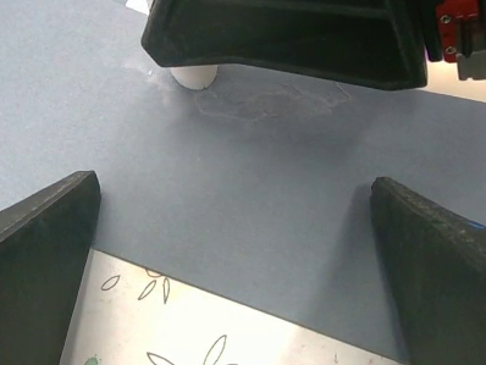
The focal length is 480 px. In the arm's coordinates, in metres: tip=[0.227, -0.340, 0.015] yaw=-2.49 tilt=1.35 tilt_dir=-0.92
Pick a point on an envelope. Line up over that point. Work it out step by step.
Envelope: at (236, 182)
Spot straight below the gripper: (233, 191)
Offset right in the image: about 0.001 m
Offset up in the image: about 0.003 m
Image right, in the arm's axes = (cos(yaw), sin(yaw)) = (cos(-2.49), sin(-2.49)) = (-0.795, -0.606)
Image up, in the arm's axes = (-sin(yaw), cos(yaw)) = (0.606, -0.795)
Move = offset right * image right + offset up * image up = 0.001 * (-0.795, -0.606) + 0.003 * (0.606, -0.795) = (0.001, -0.003) m
New position = tip + move = (0.227, -0.340) + (0.001, -0.003) = (0.228, -0.343) m
Length of the move = sqrt(0.001^2 + (-0.003)^2) = 0.003 m
Already lined up (within 0.02 m)? 0.003 < 0.02, so yes
